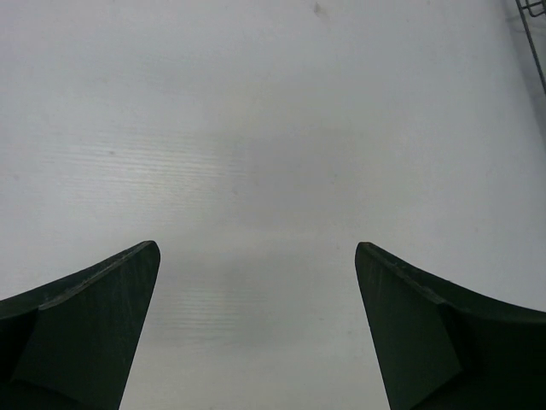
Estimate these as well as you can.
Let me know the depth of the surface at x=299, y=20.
0.336 metres
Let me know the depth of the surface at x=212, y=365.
0.305 metres
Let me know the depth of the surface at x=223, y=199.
0.311 metres
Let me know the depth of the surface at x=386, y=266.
0.112 metres
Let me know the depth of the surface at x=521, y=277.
0.409 metres
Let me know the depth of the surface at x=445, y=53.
0.386 metres
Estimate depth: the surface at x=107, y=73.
0.285 metres
